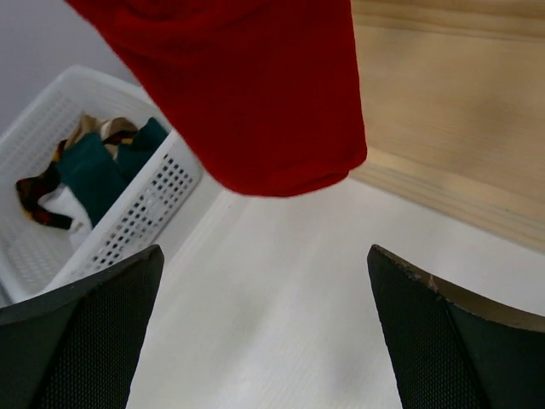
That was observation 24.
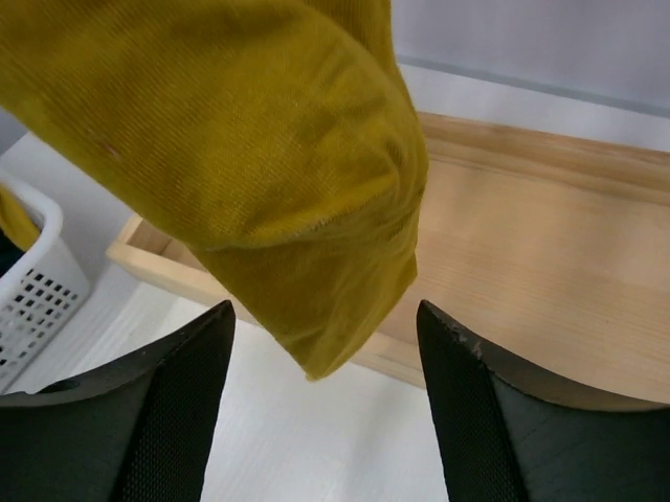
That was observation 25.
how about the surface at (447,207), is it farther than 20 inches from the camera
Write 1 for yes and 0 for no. 0
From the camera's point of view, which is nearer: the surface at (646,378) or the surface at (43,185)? surface at (646,378)
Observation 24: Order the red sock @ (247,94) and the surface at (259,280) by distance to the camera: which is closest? red sock @ (247,94)
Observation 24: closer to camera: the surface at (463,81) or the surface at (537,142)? surface at (537,142)
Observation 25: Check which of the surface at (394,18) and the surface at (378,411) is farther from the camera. surface at (394,18)
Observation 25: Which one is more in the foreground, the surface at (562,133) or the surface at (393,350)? surface at (393,350)
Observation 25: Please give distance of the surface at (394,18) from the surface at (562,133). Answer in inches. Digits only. 10
